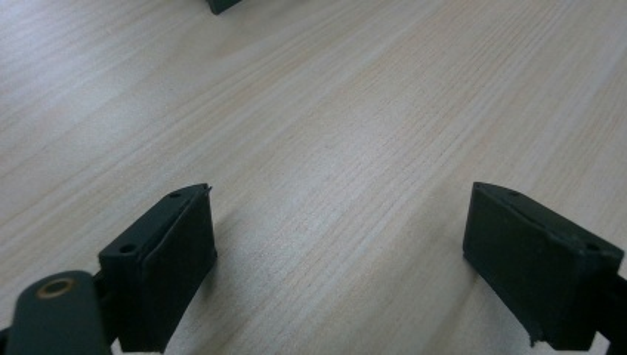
Camera distance of point x=136, y=309? In meters, please.
0.059

Using depth, how far is point x=434, y=130 from point x=512, y=111? In meters, please.
0.037

If I'm looking through this camera, how far away is point x=512, y=111? In meters, please.
0.134

Say how far point x=181, y=90 is from point x=513, y=216. In meters, please.
0.129

What's the distance from my viewpoint to point x=181, y=90? In meters, please.
0.137

Could you estimate how far point x=194, y=225 is from the camera? In meters, please.
0.077

Depth-wise, which is further back, point x=434, y=130 or point x=513, y=216?
point x=434, y=130

